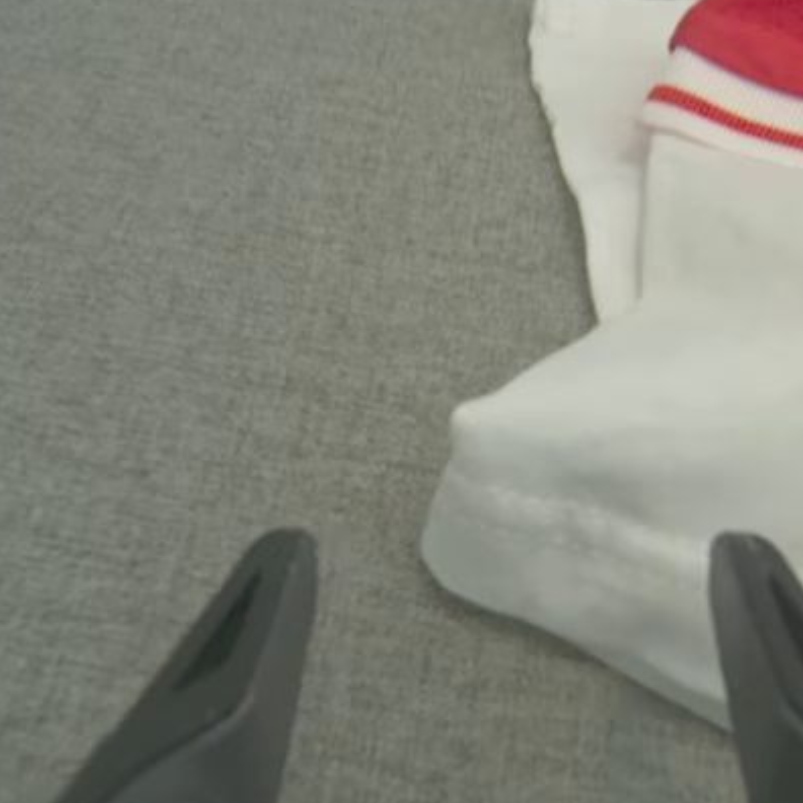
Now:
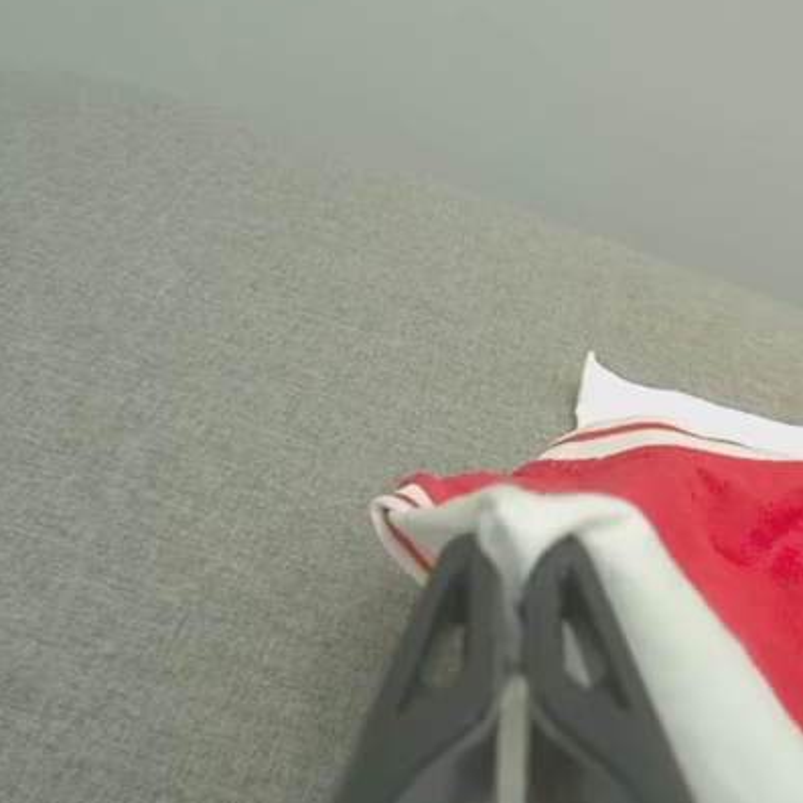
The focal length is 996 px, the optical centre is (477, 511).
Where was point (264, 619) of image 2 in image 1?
[35, 449]
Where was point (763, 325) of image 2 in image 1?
out of view
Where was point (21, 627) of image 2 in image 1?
out of view
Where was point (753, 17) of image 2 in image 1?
out of view
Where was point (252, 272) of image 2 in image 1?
out of view
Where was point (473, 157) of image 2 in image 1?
out of view
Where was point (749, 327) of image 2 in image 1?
out of view
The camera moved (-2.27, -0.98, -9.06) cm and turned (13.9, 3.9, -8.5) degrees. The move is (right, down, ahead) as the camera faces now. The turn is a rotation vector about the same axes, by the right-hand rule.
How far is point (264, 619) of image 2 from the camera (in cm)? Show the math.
Match in image 1: (35, 449)
Lens distortion: small
With the camera's turn undone = (35, 449) rotated by (-13.9, -3.9, 8.5) degrees = (-56, 621)
Shift in x = -56 - 264 = -320 px
Pixels from centre = -56 - 477 = -533 px
Depth = (focal length * move right - pixels from centre * move ahead) / shift = (996 * (-2.27) - (-533) * (-9.06)) / (-320) = (-2260.92 - 4828.98) / (-320) = -7089.9 / (-320) = 22.2 cm
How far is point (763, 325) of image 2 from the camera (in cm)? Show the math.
Match in image 1: out of view, so can't triangulate
Depth ~ 41.6 cm
